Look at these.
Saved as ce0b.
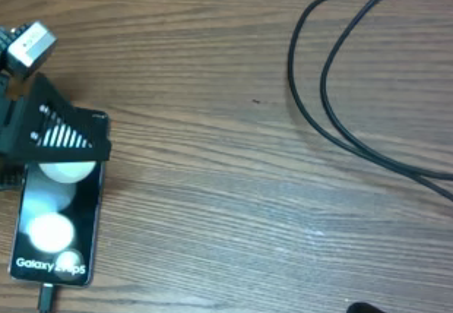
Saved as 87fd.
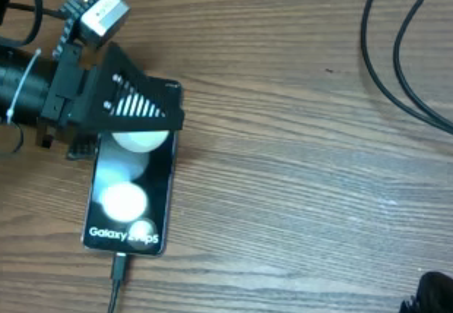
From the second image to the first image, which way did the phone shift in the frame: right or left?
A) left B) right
A

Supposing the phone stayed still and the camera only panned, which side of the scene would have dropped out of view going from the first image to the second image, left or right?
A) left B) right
B

